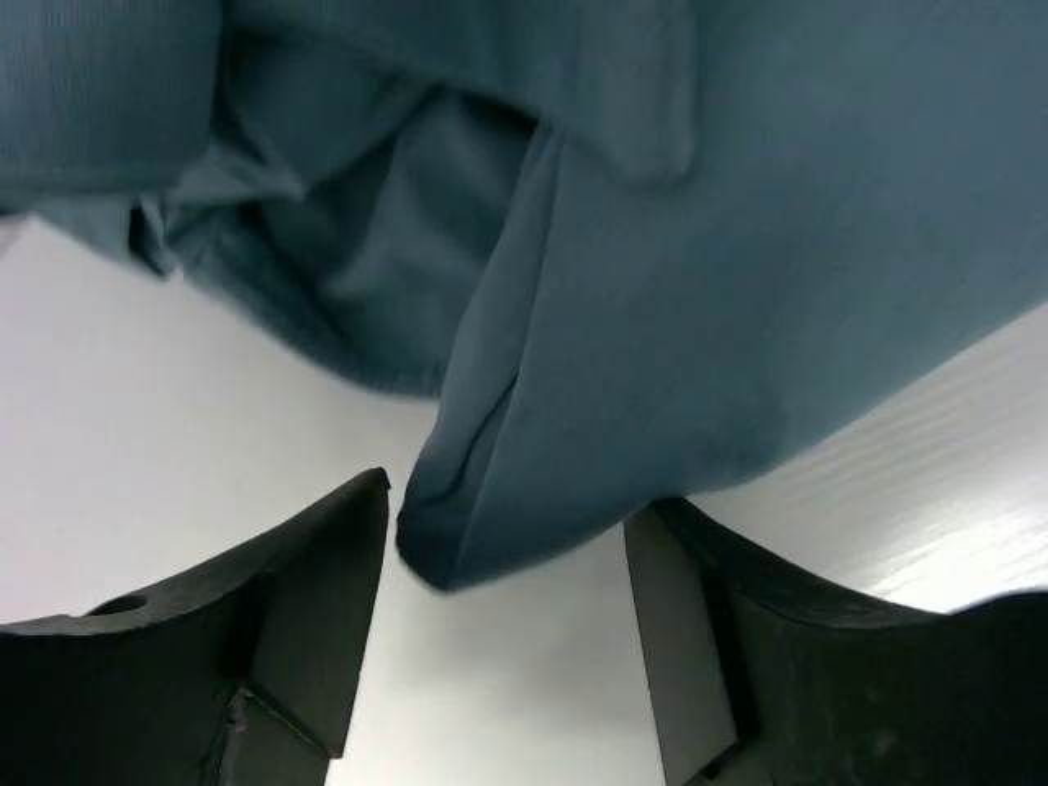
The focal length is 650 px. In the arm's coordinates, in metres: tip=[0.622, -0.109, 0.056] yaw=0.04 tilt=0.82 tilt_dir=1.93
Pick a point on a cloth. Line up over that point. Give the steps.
Cloth: at (664, 236)
Where the gripper would land: (504, 481)
Error right in the picture ≈ 0.037 m
Error up in the picture ≈ 0.052 m
Picture right, in the arm's axes = (cos(yaw), sin(yaw)) = (cos(0.04), sin(0.04)) = (0.999, 0.040)
Picture up, in the arm's axes = (-sin(yaw), cos(yaw)) = (-0.040, 0.999)
Move = error right * picture right + error up * picture up = 0.037 * (0.999, 0.040) + 0.052 * (-0.040, 0.999) = (0.035, 0.053) m
Goal = tip + move = (0.622, -0.109) + (0.035, 0.053) = (0.657, -0.056) m
Distance to move = sqrt(0.035^2 + 0.053^2) = 0.064 m
Already lined up (within 0.02 m)? 0.064 >= 0.02, so no
